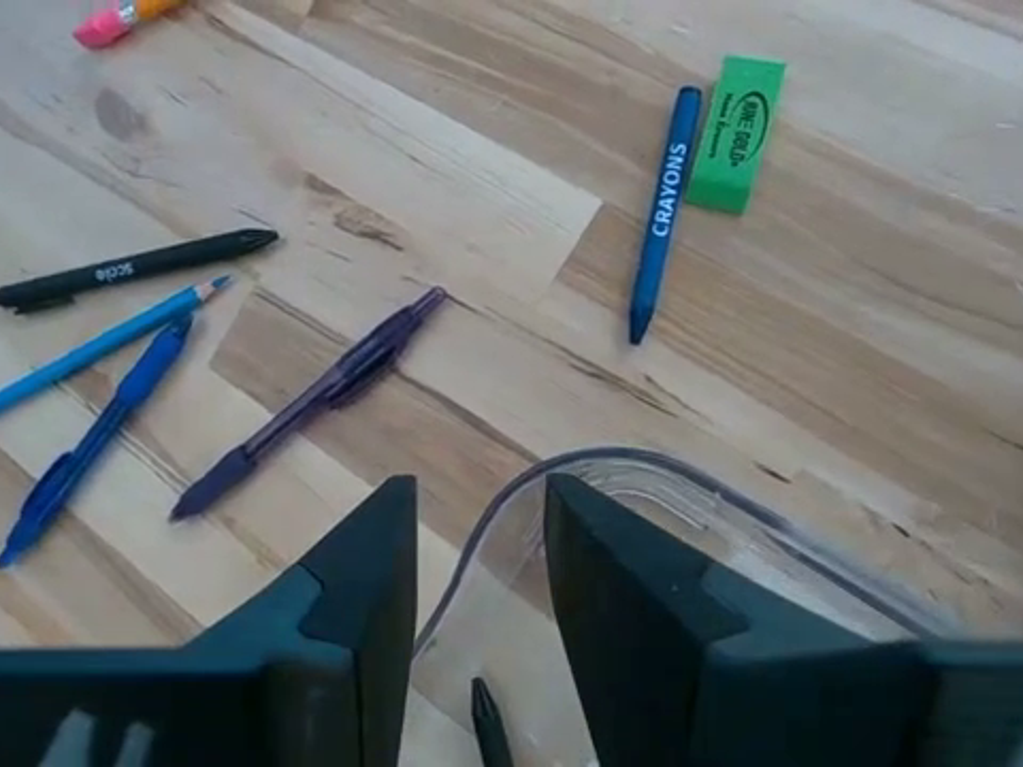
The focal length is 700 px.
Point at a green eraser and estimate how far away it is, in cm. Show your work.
Pixel: (734, 139)
Endpoints: (715, 207), (755, 59)
Apparent size = √((755 − 715)² + (207 − 59)²) = 153 px
True size ≈ 5.0 cm
Distance from the camera = focal length × true size / apparent size = 700 × 5.0 / 153 = 22.9 cm
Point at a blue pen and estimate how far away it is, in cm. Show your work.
Pixel: (676, 160)
Endpoints: (633, 344), (693, 89)
Apparent size = √((693 − 633)² + (344 − 89)²) = 262 px
True size ≈ 8.8 cm
Distance from the camera = focal length × true size / apparent size = 700 × 8.8 / 262 = 23.5 cm
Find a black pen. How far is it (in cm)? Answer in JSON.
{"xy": [47, 290], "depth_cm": 30.3}
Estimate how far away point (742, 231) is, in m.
0.23
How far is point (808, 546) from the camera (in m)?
0.22
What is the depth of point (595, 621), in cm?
8.3
